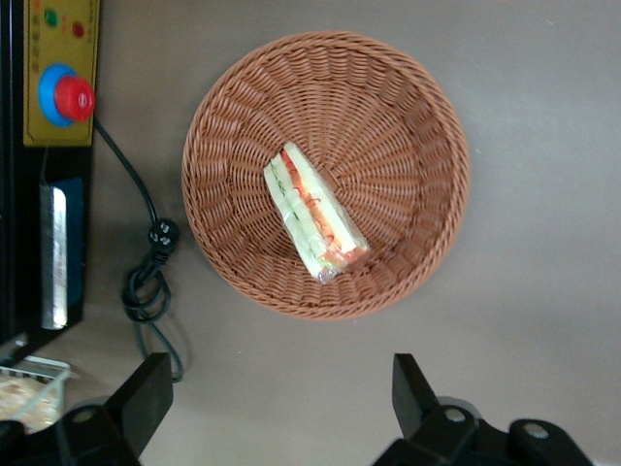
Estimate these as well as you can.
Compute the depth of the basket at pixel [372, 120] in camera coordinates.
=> 40.1 centimetres
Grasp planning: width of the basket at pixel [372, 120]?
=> 28.9 centimetres
